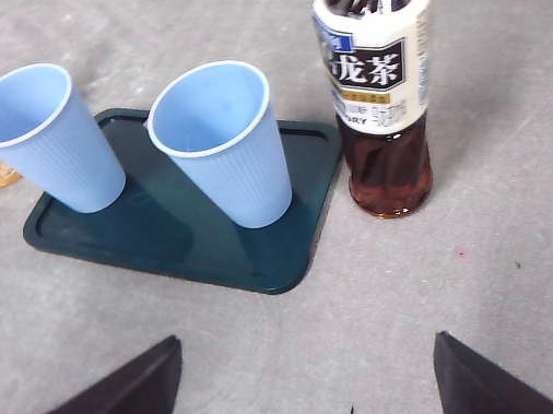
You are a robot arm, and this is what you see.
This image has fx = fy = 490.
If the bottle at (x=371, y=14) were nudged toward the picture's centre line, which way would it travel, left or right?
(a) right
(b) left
(b)
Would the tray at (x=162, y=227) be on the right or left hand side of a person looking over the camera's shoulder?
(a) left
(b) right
(a)
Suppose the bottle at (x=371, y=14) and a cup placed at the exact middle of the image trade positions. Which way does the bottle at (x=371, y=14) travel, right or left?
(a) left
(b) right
(a)
